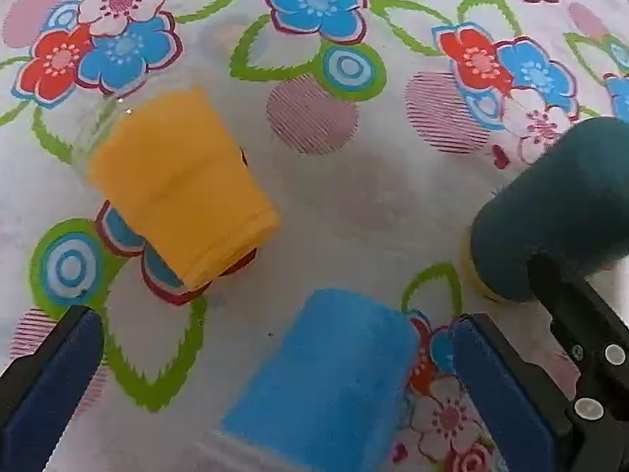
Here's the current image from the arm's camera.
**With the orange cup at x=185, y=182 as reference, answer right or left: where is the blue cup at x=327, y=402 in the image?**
right

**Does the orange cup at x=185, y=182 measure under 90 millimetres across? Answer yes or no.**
Yes.

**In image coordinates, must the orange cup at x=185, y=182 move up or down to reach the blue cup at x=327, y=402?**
down

